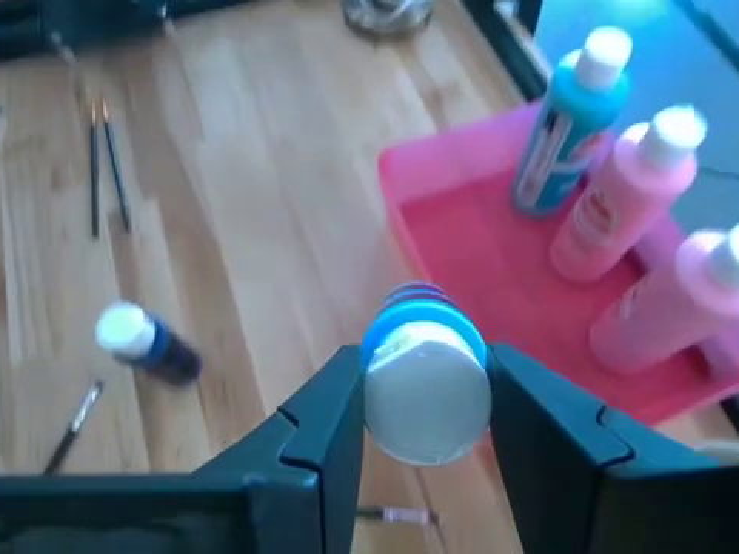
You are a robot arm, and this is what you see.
(1) Which way across the photo must the pink tray at x=474, y=246 be dragged so that it reaches the tiny blue bottle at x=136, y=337? Answer right or left.
Solution: left
(2) Image-space vertical direction needed to move the pink tray at x=474, y=246 onto the tiny blue bottle: up or down?
Solution: down
(3) The pink tray at x=474, y=246 is the goal; which way does the tiny blue bottle move relative to the camera: farther or closer?
Solution: farther
(4) Would you say the tiny blue bottle is narrower than 63 mm?
Solution: yes
